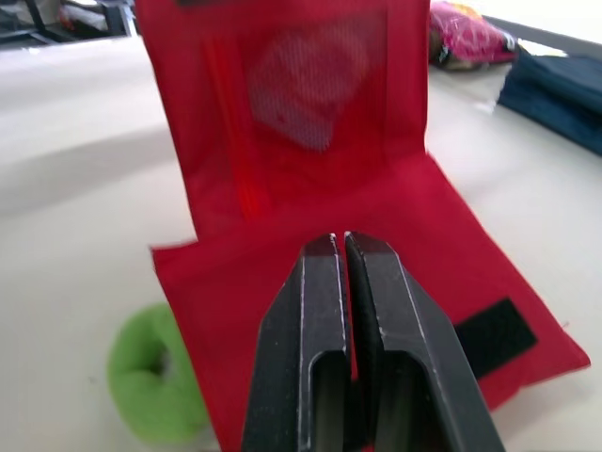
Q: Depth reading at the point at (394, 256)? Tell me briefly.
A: Close to 3.0 inches.
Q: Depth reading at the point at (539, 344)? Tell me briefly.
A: Close to 6.4 inches.
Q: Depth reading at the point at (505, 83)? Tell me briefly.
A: Close to 17.5 inches.
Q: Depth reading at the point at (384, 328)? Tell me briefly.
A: Close to 2.4 inches.
